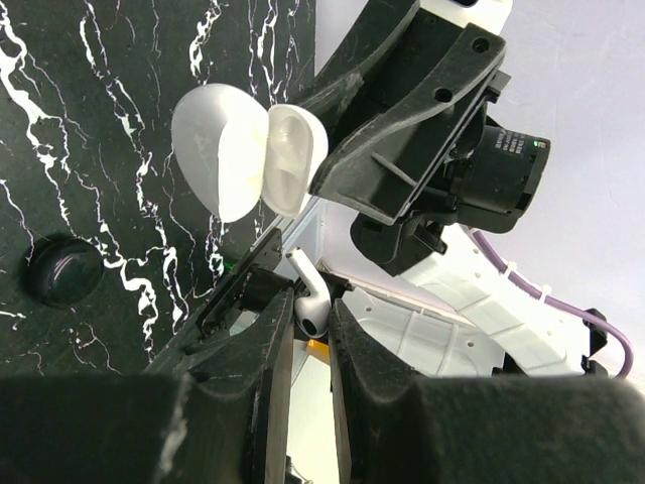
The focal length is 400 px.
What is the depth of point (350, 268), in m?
0.857
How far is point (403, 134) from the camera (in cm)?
18.6
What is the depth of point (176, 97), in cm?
32.9
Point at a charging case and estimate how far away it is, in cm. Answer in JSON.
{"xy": [240, 151], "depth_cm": 12.5}
